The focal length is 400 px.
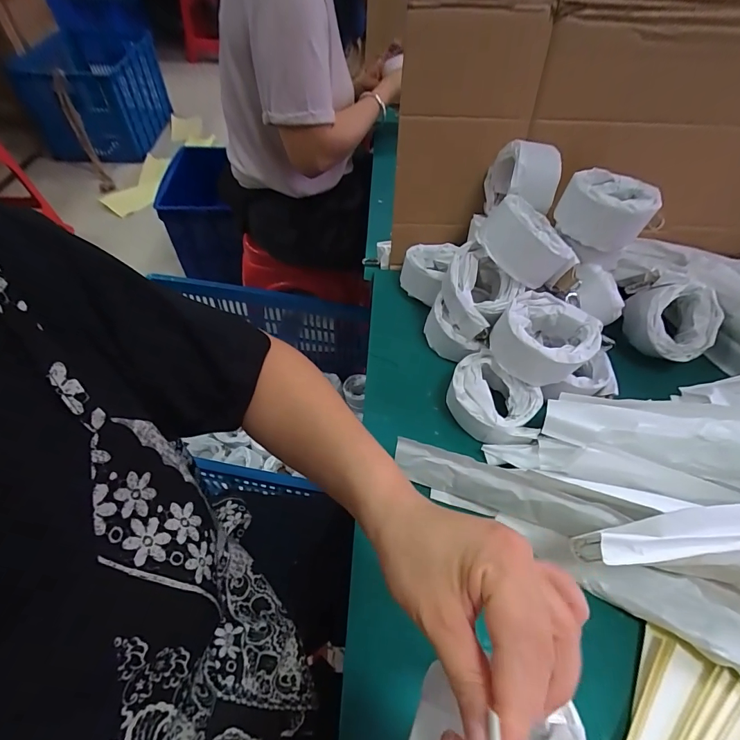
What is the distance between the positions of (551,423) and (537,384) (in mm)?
59

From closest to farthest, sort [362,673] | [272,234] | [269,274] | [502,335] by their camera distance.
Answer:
[362,673] < [502,335] < [272,234] < [269,274]

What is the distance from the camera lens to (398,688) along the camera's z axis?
0.314 meters

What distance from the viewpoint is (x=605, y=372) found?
1.529 feet

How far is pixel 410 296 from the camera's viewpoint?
1.910ft

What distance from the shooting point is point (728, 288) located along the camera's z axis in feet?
1.634

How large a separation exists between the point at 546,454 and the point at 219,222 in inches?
60.02

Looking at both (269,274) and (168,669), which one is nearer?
(168,669)

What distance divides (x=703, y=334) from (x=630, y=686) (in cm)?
39.6

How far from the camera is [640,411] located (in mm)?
374

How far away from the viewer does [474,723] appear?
165 mm

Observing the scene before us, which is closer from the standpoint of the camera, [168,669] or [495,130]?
[168,669]

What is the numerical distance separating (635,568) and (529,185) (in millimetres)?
414

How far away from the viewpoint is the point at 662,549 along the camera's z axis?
0.276 meters

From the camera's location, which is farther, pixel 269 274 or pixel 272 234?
pixel 269 274

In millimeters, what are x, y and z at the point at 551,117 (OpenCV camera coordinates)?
(236, -330, 527)

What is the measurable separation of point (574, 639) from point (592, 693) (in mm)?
200

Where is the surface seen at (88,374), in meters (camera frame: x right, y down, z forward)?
(-0.133, 0.002, 0.190)

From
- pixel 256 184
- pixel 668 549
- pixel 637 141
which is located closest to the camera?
pixel 668 549

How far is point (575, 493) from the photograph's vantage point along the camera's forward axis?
349 millimetres

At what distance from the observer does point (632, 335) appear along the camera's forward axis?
522mm

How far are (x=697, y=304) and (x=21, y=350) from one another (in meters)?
0.644

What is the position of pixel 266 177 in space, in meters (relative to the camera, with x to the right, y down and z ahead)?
(-0.227, -0.423, 0.885)
